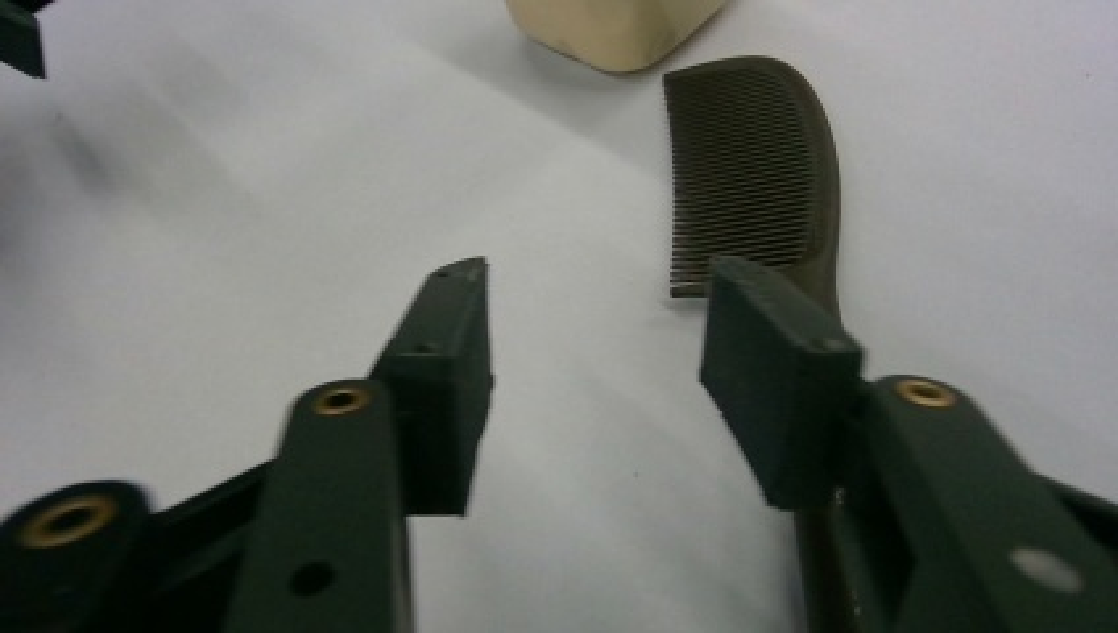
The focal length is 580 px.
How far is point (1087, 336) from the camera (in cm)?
14.4
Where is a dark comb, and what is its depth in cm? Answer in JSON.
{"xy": [755, 164], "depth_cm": 18.6}
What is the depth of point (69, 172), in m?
0.29
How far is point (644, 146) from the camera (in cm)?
21.0
